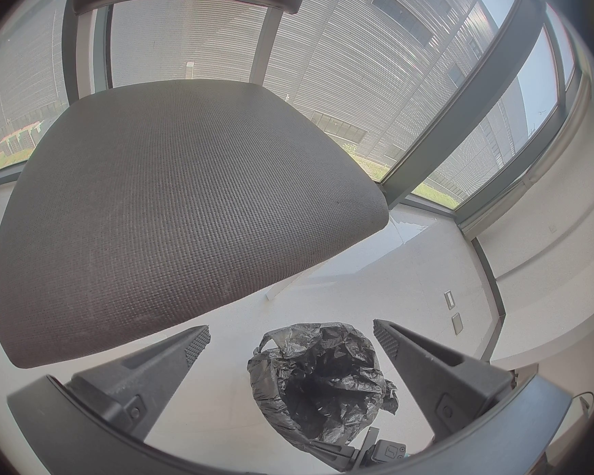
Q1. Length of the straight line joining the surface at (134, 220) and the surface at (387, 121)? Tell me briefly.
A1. The distance of the surface at (134, 220) from the surface at (387, 121) is about 99.0 centimetres.

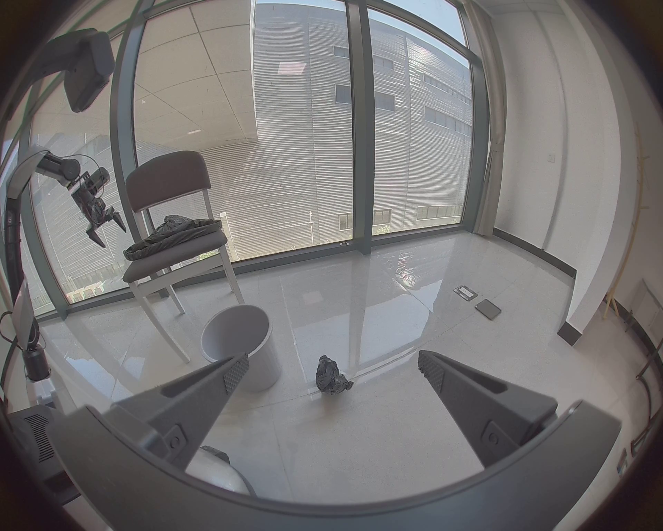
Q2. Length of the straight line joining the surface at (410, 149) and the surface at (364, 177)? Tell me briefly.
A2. The distance of the surface at (410, 149) from the surface at (364, 177) is about 58.9 centimetres.

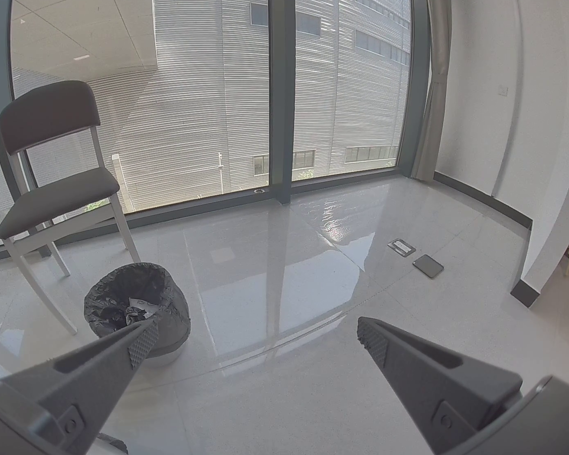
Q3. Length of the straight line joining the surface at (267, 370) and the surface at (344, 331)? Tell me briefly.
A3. The distance of the surface at (267, 370) from the surface at (344, 331) is about 27.8 centimetres.

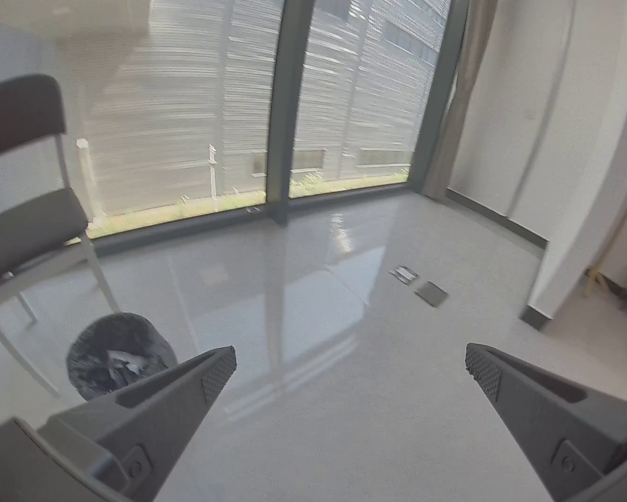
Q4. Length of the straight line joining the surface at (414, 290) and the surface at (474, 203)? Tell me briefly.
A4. The distance of the surface at (414, 290) from the surface at (474, 203) is about 153.8 centimetres.

